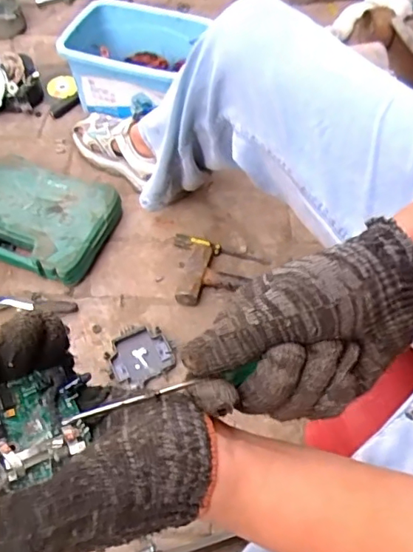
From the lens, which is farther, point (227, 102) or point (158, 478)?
point (227, 102)

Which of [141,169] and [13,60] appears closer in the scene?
[141,169]

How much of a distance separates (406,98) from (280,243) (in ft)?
1.450

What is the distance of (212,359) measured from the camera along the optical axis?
0.262 meters

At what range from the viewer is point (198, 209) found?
964 mm

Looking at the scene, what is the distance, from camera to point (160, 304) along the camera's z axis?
86.3 cm

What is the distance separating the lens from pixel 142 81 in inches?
38.06

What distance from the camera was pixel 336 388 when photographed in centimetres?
27.4

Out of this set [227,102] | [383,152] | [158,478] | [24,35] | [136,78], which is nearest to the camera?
[158,478]

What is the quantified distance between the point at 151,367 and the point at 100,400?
522 millimetres

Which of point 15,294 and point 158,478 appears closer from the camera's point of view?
point 158,478

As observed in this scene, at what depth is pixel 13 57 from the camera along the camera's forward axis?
43.76 inches

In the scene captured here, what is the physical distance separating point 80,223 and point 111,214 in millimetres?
52

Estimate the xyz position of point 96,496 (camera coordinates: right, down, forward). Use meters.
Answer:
(-0.043, 0.086, 0.204)

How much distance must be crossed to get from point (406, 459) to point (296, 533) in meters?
0.167

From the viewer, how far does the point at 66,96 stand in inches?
46.27

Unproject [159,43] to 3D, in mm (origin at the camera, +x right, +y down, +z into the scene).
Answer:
(-97, -474, 1089)

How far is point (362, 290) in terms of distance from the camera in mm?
264

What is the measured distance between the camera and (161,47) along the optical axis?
1096 mm

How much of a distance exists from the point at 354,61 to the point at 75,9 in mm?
1080

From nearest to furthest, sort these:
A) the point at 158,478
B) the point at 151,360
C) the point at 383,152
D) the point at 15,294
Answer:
the point at 158,478
the point at 383,152
the point at 151,360
the point at 15,294

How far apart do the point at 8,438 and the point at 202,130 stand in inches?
21.19

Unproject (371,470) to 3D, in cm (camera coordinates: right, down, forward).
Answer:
(8.7, 10.3, 27.9)
